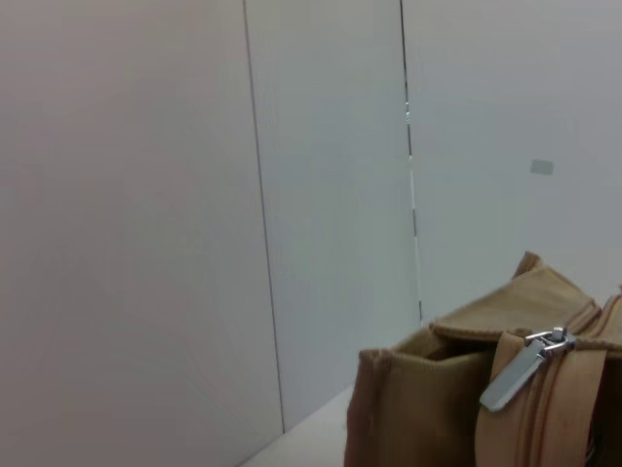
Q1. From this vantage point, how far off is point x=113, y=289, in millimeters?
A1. 465 millimeters

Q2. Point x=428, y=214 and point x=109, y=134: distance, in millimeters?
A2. 609 millimeters

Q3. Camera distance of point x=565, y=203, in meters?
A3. 0.871 meters

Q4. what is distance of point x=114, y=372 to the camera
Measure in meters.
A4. 0.464 meters

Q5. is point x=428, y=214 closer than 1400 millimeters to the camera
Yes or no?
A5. Yes

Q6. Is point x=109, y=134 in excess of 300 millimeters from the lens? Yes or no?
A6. Yes

